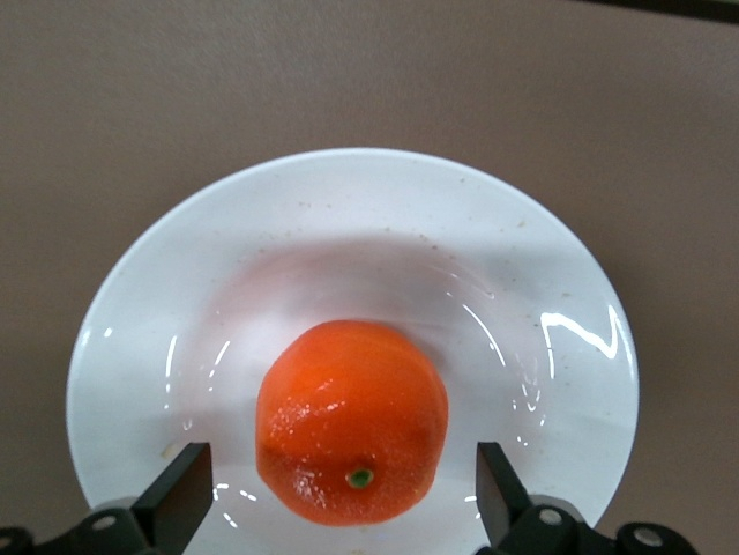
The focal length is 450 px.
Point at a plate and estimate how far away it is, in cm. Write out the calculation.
Position in the image: (370, 231)
Edges: (74, 351), (634, 351)
Size in the image = 634 - 74 = 560 px
Actual size ~ 21.1 cm
Distance = focal length * actual size / size in the image = 450 * 21.1 / 560 = 17.0 cm
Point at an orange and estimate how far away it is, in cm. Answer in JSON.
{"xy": [352, 422], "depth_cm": 14.5}
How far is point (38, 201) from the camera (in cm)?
17.4
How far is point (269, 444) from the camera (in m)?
0.152
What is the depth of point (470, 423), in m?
0.207
